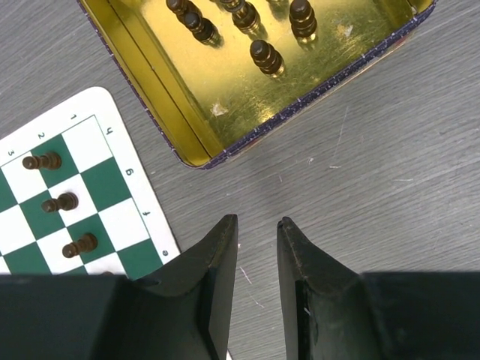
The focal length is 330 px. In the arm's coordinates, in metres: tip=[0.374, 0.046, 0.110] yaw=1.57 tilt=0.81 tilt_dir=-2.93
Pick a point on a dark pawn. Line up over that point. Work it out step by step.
Dark pawn: pixel (47, 161)
Where the gripper would land: (285, 197)
Gap right in the image ≈ -0.195 m
Gap up in the image ≈ 0.026 m
Image right, in the arm's axes = (cos(yaw), sin(yaw)) = (cos(1.57), sin(1.57)) = (0.001, 1.000)
Image up, in the arm's axes = (-sin(yaw), cos(yaw)) = (-1.000, 0.001)
Move = gap right · image right + gap up · image up = -0.195 · (0.001, 1.000) + 0.026 · (-1.000, 0.001) = (-0.026, -0.195) m
Goal = tip + move = (0.374, 0.046) + (-0.026, -0.195) = (0.348, -0.149) m
Length of the move = √((-0.026)² + (-0.195)²) = 0.197 m
Lined up before the move (within 0.02 m)? 0.197 ≥ 0.02, so no
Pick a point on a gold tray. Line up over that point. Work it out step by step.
Gold tray: pixel (215, 104)
Where the gripper would land: (285, 197)
Gap right in the image ≈ -0.051 m
Gap up in the image ≈ 0.068 m
Image right, in the arm's axes = (cos(yaw), sin(yaw)) = (cos(1.57), sin(1.57)) = (0.001, 1.000)
Image up, in the arm's axes = (-sin(yaw), cos(yaw)) = (-1.000, 0.001)
Move = gap right · image right + gap up · image up = -0.051 · (0.001, 1.000) + 0.068 · (-1.000, 0.001) = (-0.068, -0.051) m
Goal = tip + move = (0.374, 0.046) + (-0.068, -0.051) = (0.306, -0.005) m
Length of the move = √((-0.068)² + (-0.051)²) = 0.085 m
Lined up before the move (within 0.02 m)? 0.085 ≥ 0.02, so no
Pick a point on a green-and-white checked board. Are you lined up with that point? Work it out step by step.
Green-and-white checked board: pixel (7, 238)
Where the gripper would land: (285, 197)
Gap right in the image ≈ -0.260 m
Gap up in the image ≈ -0.045 m
Image right, in the arm's axes = (cos(yaw), sin(yaw)) = (cos(1.57), sin(1.57)) = (0.001, 1.000)
Image up, in the arm's axes = (-sin(yaw), cos(yaw)) = (-1.000, 0.001)
Move = gap right · image right + gap up · image up = -0.260 · (0.001, 1.000) + (-0.045) · (-1.000, 0.001) = (0.045, -0.260) m
Goal = tip + move = (0.374, 0.046) + (0.045, -0.260) = (0.419, -0.214) m
Length of the move = √(0.045² + (-0.260)²) = 0.264 m
Lined up (within 0.02 m)? 0.264 ≥ 0.02, so no
